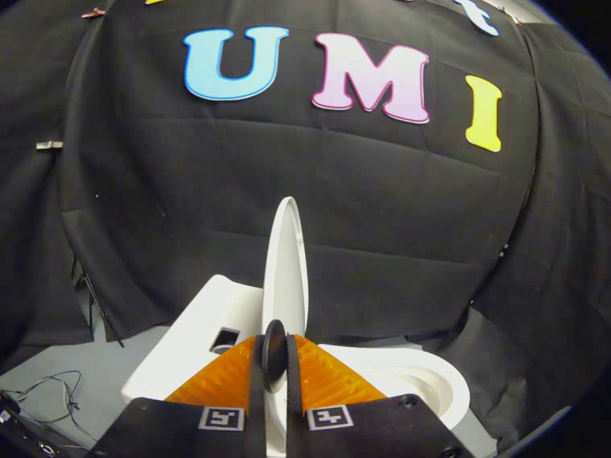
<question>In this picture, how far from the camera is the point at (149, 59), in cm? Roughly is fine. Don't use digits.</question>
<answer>Fifty-nine centimetres.</answer>
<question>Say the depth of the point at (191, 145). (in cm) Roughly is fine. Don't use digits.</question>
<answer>Seventy-four centimetres.</answer>
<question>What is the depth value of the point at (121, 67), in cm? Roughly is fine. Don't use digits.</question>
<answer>Fifty-seven centimetres.</answer>
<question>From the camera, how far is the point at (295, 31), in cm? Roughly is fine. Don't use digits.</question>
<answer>Fifty-nine centimetres.</answer>
